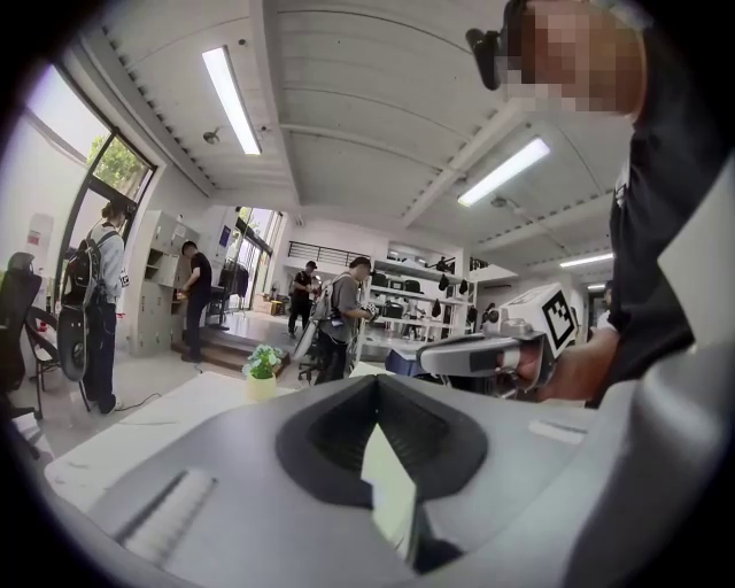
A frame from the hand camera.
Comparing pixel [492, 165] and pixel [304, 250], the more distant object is pixel [304, 250].
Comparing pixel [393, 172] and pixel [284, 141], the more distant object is pixel [393, 172].
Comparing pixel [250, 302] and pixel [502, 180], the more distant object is pixel [250, 302].
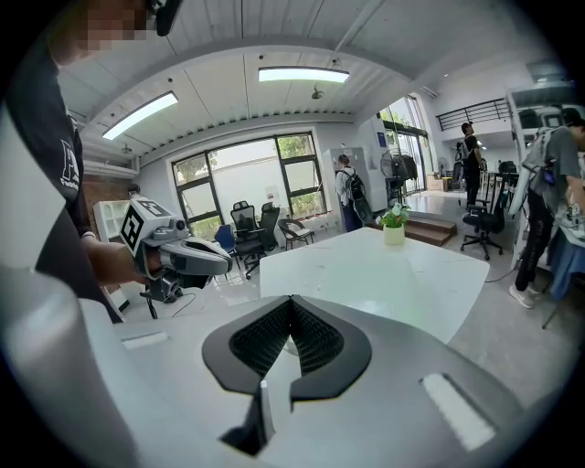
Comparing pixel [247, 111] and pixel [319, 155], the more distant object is pixel [319, 155].
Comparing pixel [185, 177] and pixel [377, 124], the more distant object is pixel [377, 124].
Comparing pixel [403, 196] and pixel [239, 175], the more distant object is pixel [403, 196].
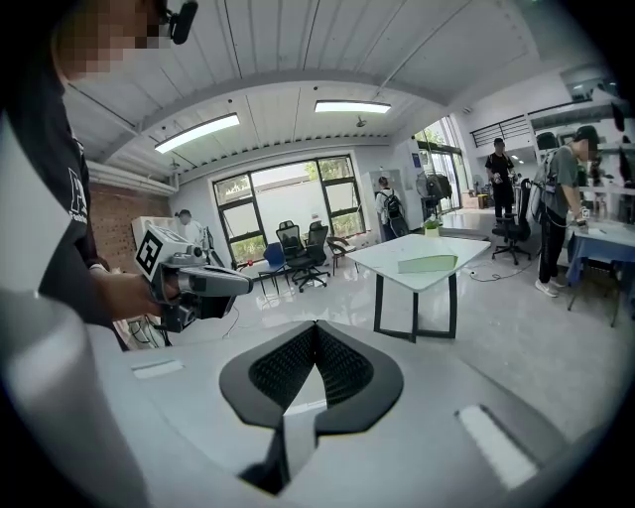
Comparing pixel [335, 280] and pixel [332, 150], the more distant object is pixel [332, 150].
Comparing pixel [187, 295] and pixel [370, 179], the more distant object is pixel [370, 179].
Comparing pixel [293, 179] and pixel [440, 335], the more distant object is pixel [293, 179].
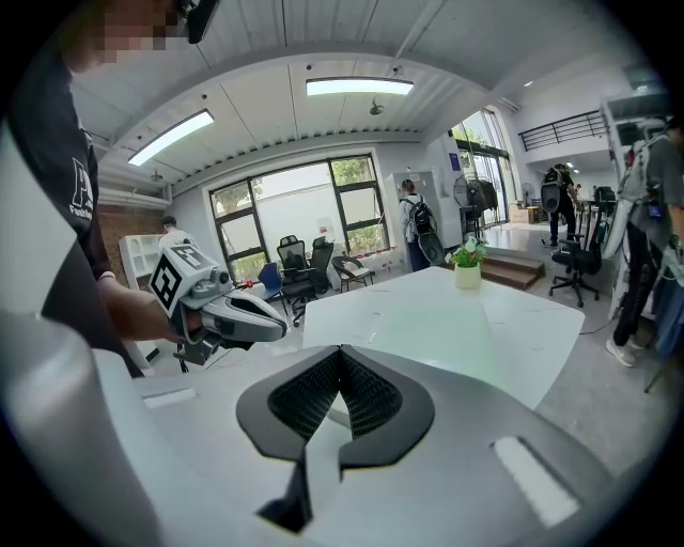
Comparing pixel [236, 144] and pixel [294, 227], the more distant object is pixel [294, 227].
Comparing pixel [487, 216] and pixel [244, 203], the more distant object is pixel [487, 216].
